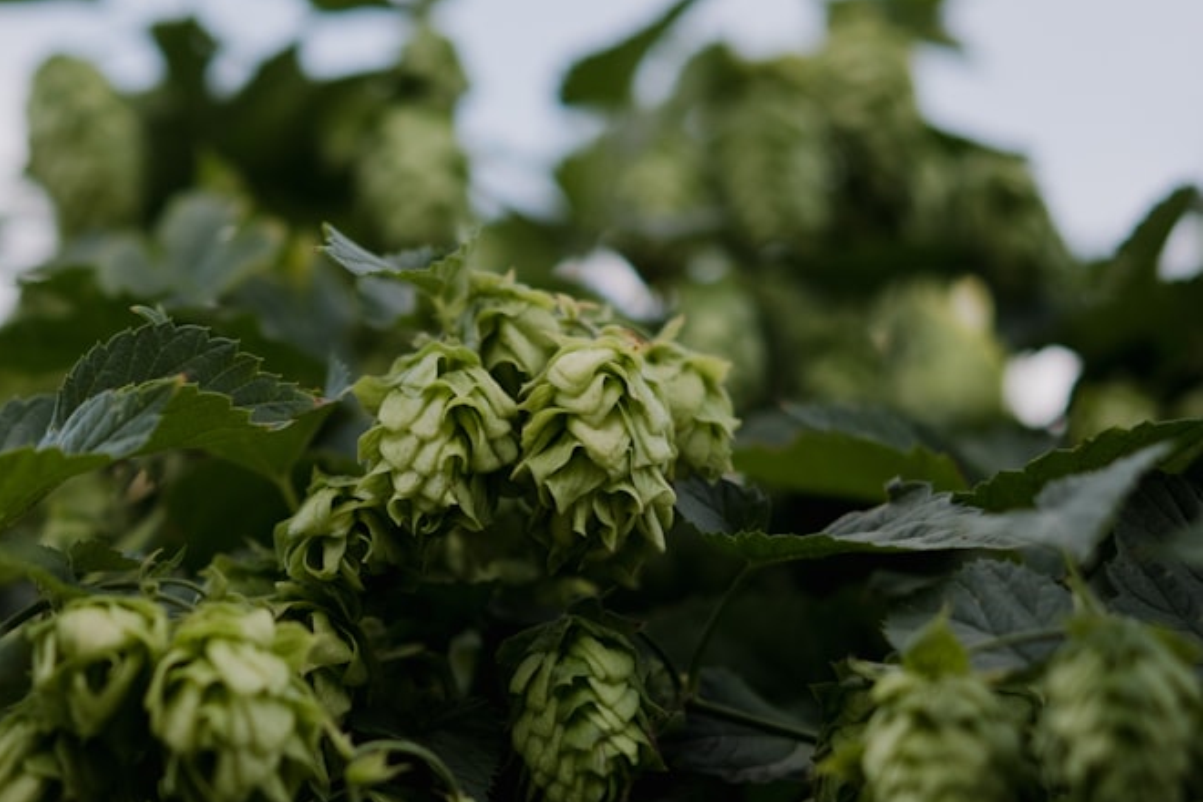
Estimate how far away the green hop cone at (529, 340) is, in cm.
74.0
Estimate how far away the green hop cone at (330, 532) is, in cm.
70.7
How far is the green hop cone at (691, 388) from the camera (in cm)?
74.2
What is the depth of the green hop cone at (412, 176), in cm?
106.5
